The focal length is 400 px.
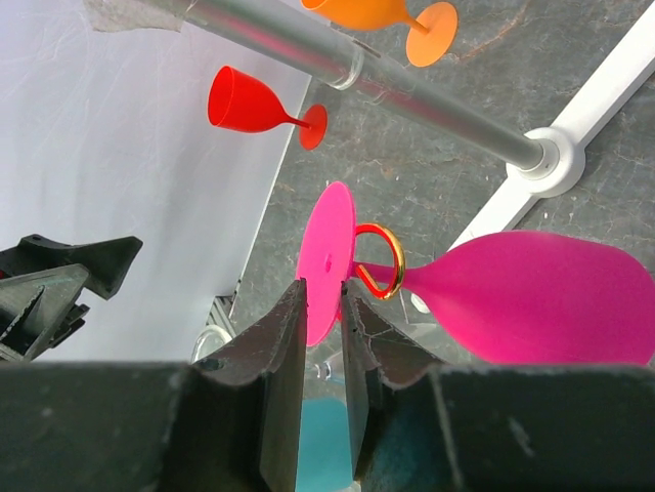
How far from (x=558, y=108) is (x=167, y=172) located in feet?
1.999

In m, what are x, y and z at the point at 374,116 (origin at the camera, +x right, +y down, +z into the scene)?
(0.064, -0.180, 0.547)

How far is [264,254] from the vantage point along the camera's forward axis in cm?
75.4

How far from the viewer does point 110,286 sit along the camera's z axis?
385 millimetres

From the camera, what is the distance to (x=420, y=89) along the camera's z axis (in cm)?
21.5

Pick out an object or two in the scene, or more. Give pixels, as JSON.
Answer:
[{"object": "red glass", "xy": [251, 103]}, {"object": "gold curl", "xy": [382, 262]}]

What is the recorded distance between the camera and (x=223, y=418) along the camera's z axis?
0.139ft

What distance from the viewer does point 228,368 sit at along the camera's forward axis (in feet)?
0.238

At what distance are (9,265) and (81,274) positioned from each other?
0.123 meters

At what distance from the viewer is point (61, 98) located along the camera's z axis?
58.1 cm

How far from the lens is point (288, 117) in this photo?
0.619 metres

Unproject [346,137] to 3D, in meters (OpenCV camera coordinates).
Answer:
(0.028, -0.161, 0.590)

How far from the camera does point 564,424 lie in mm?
32

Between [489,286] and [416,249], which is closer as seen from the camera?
[489,286]

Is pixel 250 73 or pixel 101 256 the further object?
pixel 250 73

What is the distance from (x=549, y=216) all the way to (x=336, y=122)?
35.6 centimetres

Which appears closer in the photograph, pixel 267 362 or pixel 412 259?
pixel 267 362

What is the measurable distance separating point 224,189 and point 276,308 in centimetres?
70.9
